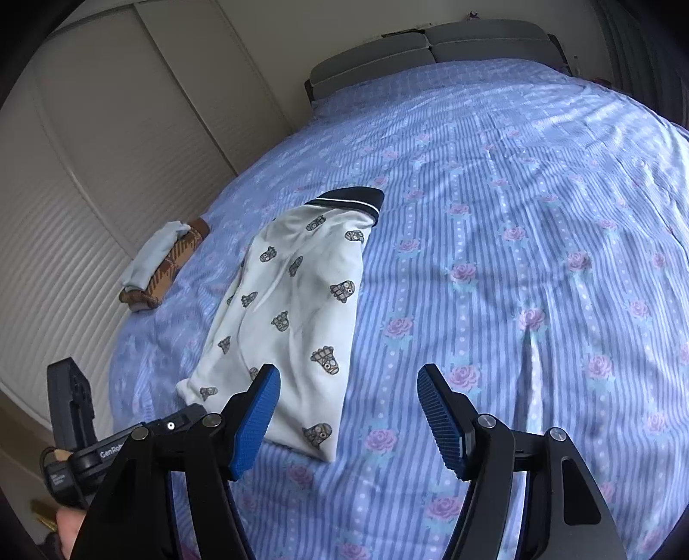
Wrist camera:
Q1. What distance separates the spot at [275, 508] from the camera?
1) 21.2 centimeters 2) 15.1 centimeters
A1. 2) 15.1 centimeters

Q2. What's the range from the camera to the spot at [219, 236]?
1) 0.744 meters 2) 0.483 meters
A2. 2) 0.483 meters

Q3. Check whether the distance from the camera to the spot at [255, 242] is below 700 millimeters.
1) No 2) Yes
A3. 2) Yes

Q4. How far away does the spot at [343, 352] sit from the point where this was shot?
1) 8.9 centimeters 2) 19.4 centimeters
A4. 2) 19.4 centimeters

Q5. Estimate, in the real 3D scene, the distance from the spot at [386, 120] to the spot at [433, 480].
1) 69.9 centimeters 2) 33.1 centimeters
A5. 1) 69.9 centimeters

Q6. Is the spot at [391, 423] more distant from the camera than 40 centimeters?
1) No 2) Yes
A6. 1) No

